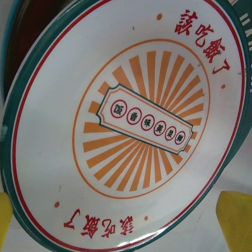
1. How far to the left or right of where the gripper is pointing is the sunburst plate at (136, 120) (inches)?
0.6 inches right
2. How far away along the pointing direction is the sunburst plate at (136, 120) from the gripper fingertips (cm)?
about 4.9 centimeters
